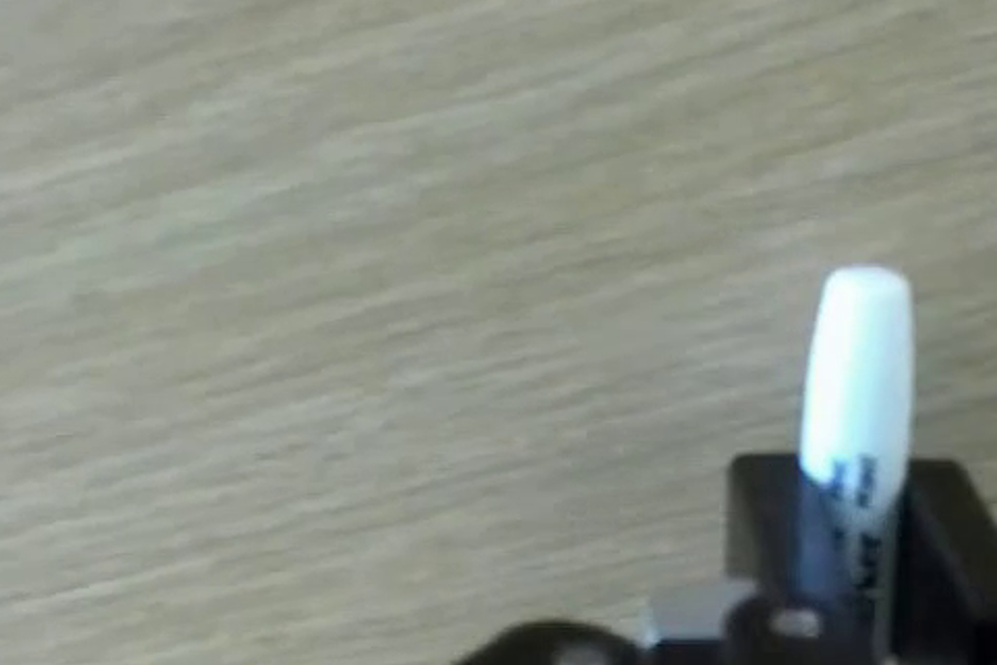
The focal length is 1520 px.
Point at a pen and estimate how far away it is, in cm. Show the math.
Pixel: (859, 342)
Edges: (798, 445), (907, 455)
Apparent size = √((907 - 798)² + (455 - 445)²) = 109 px
Physical size ≈ 1.1 cm
Depth = focal length · physical size / apparent size = 1520 · 1.1 / 109 = 15.3 cm
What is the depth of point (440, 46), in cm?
17.0
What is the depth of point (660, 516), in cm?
19.0
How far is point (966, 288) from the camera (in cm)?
18.0
